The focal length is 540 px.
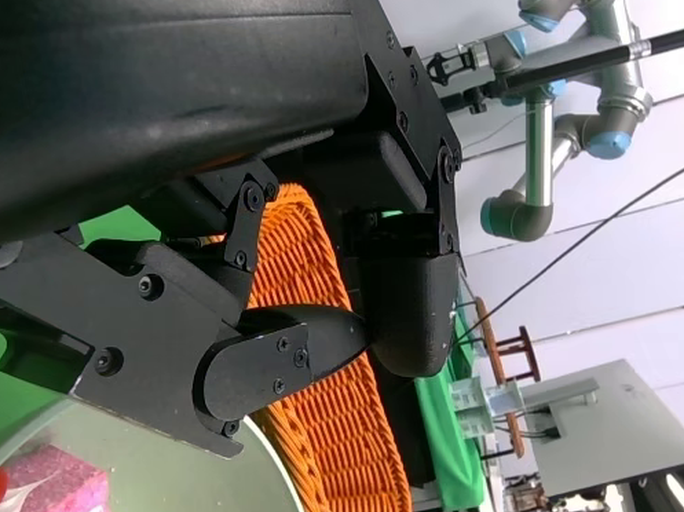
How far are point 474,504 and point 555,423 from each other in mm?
582

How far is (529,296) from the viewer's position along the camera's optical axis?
1.958 metres

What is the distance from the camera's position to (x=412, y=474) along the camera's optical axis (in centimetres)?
92.0

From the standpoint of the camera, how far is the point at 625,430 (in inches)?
49.00

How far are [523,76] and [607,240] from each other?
1331mm

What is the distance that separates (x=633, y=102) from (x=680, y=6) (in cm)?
46.3

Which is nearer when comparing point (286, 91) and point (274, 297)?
point (286, 91)

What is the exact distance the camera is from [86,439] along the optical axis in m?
0.207

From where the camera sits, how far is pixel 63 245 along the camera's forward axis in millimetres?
76

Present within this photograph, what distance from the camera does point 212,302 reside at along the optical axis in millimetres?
102

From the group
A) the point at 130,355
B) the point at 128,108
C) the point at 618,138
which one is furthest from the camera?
the point at 618,138

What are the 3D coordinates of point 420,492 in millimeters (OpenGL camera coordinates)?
(137, -411, -926)

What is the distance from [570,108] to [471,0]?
0.467 m

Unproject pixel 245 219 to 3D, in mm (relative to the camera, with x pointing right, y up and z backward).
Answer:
(-22, 8, -128)

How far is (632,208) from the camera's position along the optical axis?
1.863 m

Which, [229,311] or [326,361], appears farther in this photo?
[326,361]

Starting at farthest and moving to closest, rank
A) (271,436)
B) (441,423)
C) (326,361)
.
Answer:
(441,423)
(271,436)
(326,361)

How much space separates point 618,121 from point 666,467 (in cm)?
91.7

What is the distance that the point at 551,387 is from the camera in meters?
1.483

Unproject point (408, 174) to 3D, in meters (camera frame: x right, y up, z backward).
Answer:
(0.015, 0.018, -0.121)

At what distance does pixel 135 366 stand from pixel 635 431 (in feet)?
4.633

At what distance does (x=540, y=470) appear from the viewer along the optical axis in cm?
123.8
